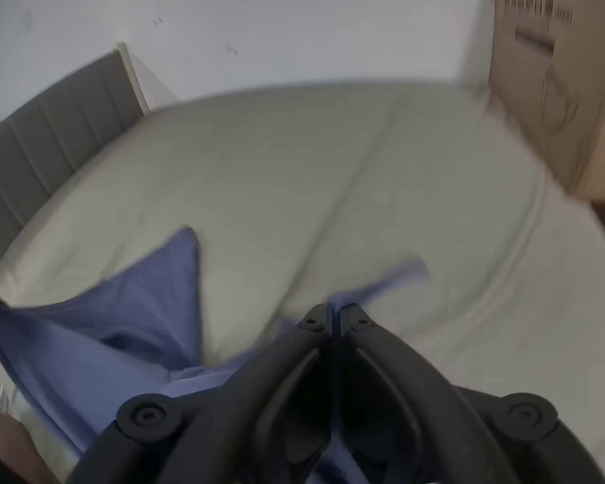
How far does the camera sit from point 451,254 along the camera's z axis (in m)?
0.298

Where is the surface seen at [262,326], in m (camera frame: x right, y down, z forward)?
(-0.046, 0.096, 0.295)

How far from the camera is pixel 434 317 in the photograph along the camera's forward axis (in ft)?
0.848

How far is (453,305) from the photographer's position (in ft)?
0.851

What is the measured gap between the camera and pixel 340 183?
42.5cm

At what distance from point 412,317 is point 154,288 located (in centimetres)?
32.8

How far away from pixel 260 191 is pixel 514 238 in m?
0.404

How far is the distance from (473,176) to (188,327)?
0.474 meters

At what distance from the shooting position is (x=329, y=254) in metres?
0.340

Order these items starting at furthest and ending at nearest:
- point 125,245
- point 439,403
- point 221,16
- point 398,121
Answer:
1. point 221,16
2. point 398,121
3. point 125,245
4. point 439,403

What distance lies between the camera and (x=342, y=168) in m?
0.450

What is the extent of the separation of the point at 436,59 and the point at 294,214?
0.744 m

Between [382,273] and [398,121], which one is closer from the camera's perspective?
[382,273]

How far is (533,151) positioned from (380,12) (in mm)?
620

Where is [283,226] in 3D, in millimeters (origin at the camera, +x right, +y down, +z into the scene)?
(-27, -22, 387)

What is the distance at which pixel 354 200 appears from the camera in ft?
1.289

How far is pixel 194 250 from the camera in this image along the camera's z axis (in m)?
0.382

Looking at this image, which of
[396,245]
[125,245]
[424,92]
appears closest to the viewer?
[396,245]

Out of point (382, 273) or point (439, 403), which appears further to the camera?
point (382, 273)

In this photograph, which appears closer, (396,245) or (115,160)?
(396,245)

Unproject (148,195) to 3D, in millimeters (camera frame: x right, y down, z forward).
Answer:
(-342, -89, 526)

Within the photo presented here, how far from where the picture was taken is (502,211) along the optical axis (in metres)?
0.317

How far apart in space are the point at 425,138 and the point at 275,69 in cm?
66.5
